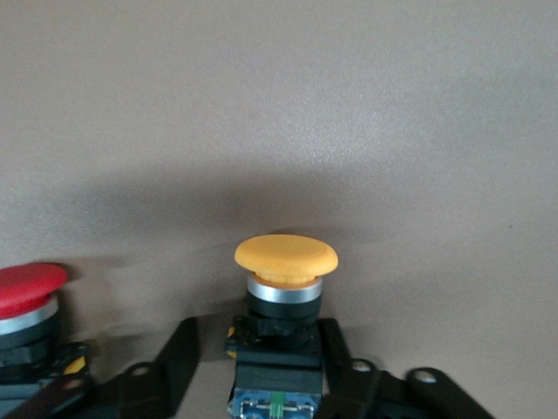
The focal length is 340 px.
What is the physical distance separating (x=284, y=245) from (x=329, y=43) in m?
0.086

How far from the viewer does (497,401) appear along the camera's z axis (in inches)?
6.25

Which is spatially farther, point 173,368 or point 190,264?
point 190,264

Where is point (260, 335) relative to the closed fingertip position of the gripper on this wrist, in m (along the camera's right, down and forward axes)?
(0.003, -0.011, -0.031)

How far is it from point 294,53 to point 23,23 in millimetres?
112

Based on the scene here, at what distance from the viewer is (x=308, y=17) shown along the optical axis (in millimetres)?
139

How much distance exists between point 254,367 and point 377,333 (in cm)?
6.0

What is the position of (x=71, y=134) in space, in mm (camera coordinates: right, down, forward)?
(-90, -33, 144)

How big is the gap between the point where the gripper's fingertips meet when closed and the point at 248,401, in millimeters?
34

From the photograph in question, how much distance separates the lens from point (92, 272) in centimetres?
15.1

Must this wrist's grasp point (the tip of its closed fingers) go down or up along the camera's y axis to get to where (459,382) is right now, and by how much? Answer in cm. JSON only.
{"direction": "down", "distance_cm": 2.1}

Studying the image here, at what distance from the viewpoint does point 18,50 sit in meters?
0.139

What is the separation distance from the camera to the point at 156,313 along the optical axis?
15.3cm

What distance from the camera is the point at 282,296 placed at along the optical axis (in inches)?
5.05

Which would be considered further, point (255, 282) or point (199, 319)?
point (199, 319)

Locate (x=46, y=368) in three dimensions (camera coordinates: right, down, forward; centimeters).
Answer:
(-9.6, 6.5, 13.7)

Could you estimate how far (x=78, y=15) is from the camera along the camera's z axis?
13.8 cm

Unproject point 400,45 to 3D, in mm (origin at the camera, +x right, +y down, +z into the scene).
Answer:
(50, -69, 140)

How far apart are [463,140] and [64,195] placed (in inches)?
6.90

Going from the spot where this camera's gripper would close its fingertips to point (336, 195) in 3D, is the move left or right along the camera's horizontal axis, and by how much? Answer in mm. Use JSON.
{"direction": "right", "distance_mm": 35}

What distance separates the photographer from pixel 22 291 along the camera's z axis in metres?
0.130

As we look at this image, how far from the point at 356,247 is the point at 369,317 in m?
0.033

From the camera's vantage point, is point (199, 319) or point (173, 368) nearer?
point (173, 368)

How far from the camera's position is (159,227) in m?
0.149

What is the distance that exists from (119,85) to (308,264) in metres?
0.108
